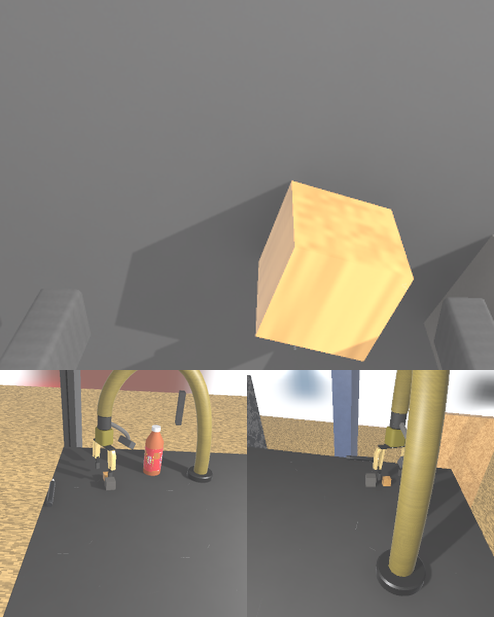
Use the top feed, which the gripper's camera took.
Between the block at pixel column 330, row 273 and pixel column 236, row 214, the distance is 3.1 centimeters.
The camera is separated from the block at pixel column 330, row 273 by 10.1 centimeters.
In this image, pixel column 232, row 244 is behind pixel column 477, row 39 by roughly 2.7 centimeters.
The camera's distance to pixel column 3, row 34 comes out to 10.5 centimeters.
Along the depth axis, pixel column 302, row 351 lies beyond pixel column 16, row 62 by 3.8 centimeters.
From the lens, pixel column 236, row 214 is about 12.4 centimeters away.
The estimated distance from pixel column 3, row 34 to pixel column 302, row 351 is 10.3 centimeters.
